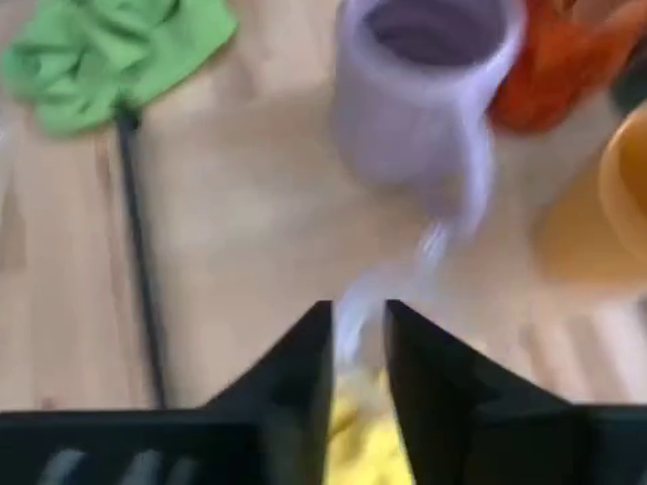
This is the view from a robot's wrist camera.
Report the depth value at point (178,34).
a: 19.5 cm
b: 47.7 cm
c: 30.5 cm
b
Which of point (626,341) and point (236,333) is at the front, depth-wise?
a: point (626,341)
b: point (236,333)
b
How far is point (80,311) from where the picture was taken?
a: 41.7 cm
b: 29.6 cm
a
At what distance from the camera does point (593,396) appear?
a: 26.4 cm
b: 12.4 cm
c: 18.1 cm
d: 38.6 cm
d
